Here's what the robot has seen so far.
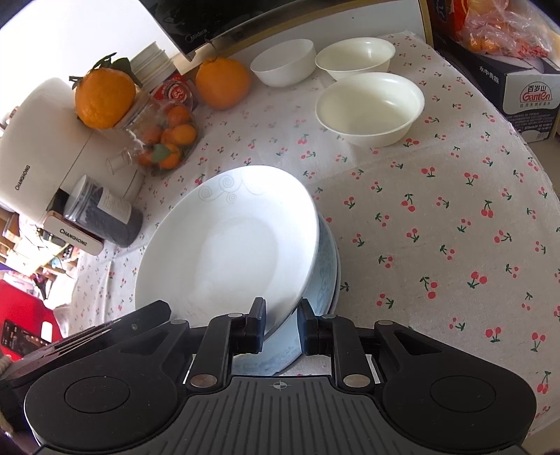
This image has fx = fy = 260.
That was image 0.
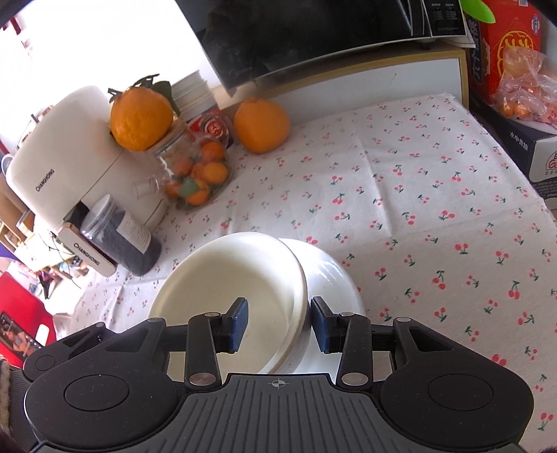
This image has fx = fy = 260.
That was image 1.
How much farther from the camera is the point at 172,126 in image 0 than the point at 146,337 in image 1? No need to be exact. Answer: 295 mm
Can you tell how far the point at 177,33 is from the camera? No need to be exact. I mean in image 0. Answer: about 304 mm
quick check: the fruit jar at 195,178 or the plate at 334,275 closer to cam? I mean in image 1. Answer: the plate
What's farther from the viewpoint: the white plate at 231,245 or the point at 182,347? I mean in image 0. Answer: the white plate at 231,245
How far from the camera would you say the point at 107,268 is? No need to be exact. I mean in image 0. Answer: about 374 mm
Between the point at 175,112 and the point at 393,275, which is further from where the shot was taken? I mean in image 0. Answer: the point at 175,112
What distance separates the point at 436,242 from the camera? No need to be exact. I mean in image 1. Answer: about 216 mm
